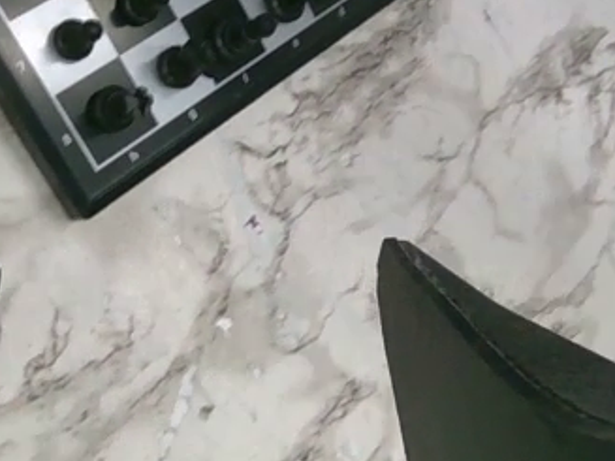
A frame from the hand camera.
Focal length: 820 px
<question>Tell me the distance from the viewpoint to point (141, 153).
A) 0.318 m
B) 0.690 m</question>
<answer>A)</answer>
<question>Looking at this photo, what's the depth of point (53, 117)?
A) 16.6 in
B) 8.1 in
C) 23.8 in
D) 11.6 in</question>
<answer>D)</answer>
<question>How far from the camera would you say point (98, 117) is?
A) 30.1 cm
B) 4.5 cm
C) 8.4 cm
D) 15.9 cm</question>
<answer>A)</answer>
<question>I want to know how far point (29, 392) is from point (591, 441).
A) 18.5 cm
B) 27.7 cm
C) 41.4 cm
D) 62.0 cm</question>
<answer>B)</answer>
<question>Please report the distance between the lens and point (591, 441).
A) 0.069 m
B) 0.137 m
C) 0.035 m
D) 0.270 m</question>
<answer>A)</answer>
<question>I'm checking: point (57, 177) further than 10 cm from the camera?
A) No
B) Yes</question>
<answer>B)</answer>
